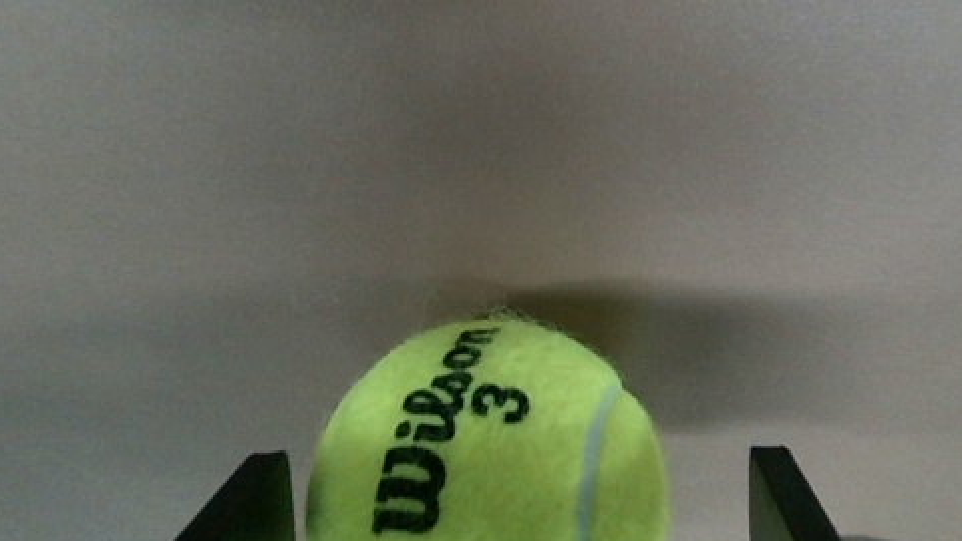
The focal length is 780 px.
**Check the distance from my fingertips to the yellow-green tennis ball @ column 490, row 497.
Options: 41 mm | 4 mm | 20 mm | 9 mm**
41 mm

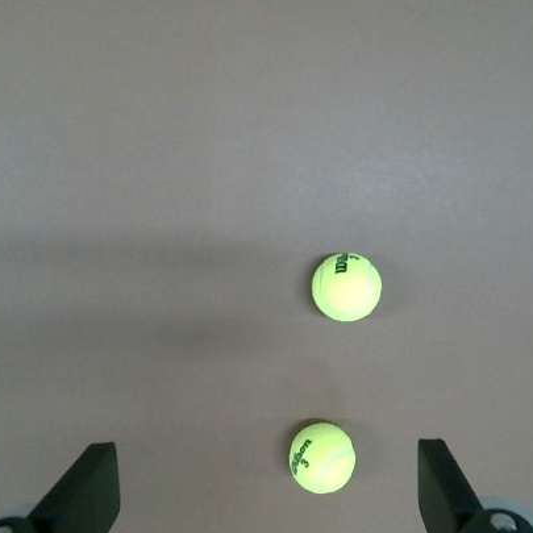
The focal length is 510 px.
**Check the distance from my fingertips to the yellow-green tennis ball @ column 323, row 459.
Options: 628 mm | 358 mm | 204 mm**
358 mm

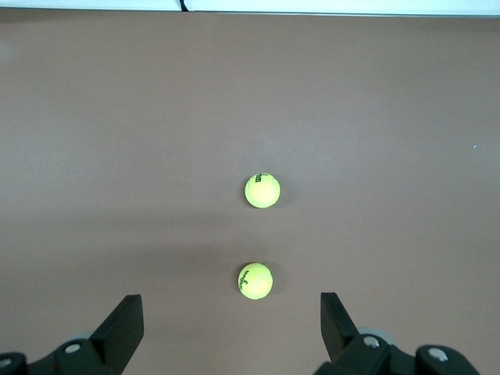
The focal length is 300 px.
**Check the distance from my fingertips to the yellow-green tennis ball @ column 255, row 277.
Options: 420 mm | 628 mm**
420 mm

